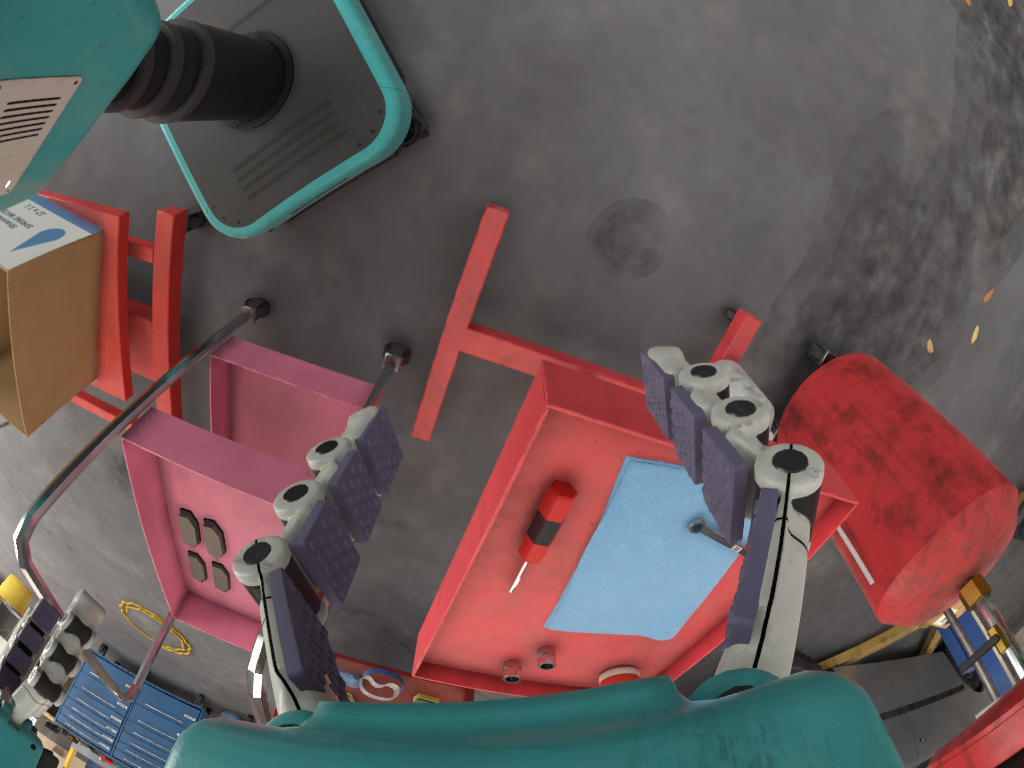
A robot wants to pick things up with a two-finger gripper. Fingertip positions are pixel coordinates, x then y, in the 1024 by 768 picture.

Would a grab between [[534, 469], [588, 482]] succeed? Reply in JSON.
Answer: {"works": false, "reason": "slips"}

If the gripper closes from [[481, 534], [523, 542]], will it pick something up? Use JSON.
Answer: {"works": false, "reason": "finger_hits_object"}

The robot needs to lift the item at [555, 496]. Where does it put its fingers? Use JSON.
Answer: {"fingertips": [[521, 514], [564, 523]]}

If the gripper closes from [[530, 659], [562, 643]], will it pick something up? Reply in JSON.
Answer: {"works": true}

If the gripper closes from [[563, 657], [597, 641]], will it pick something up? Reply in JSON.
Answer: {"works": false, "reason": "misses"}

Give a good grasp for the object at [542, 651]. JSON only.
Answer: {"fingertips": [[529, 652], [563, 651]]}

